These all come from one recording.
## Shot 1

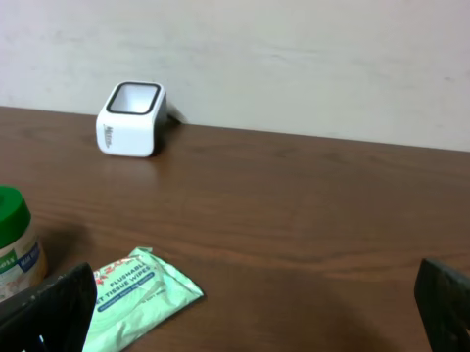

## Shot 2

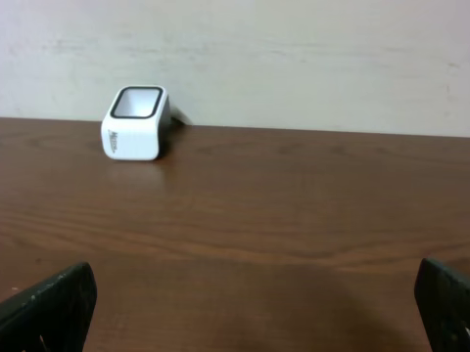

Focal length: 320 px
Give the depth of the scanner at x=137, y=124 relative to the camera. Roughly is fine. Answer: Roughly 48 centimetres.
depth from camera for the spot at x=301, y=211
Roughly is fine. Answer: Roughly 39 centimetres.
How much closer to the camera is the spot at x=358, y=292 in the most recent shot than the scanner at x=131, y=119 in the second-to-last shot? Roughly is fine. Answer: 18 centimetres.
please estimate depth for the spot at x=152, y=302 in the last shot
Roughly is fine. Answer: Roughly 29 centimetres.
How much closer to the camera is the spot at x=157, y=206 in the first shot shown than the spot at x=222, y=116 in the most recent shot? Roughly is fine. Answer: 21 centimetres.
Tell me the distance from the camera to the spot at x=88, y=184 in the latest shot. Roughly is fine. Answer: Roughly 46 centimetres.
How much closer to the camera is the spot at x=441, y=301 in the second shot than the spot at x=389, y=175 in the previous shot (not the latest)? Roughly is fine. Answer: 40 centimetres.
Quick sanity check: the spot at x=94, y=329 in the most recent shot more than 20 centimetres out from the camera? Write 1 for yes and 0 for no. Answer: 1
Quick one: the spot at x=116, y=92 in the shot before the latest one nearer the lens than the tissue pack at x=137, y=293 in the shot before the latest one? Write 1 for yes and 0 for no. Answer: 0
